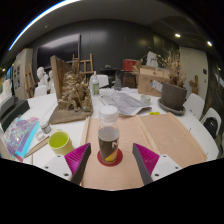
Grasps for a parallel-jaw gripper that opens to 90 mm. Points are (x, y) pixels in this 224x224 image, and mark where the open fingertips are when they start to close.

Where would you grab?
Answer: [[94, 123], [123, 122]]

